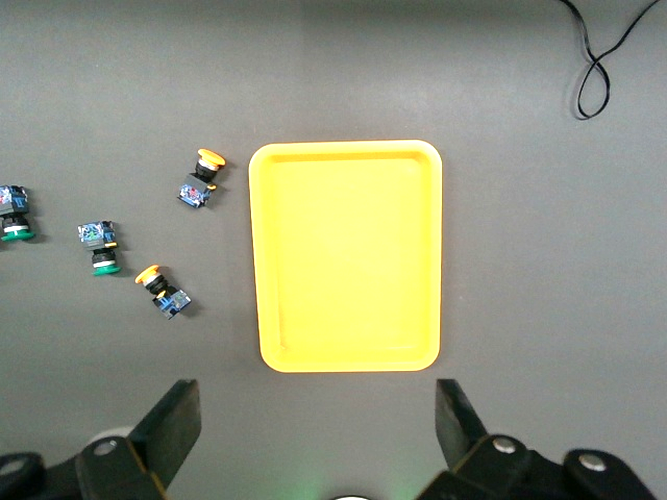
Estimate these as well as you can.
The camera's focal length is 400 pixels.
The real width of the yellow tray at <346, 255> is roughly 26.6 cm.
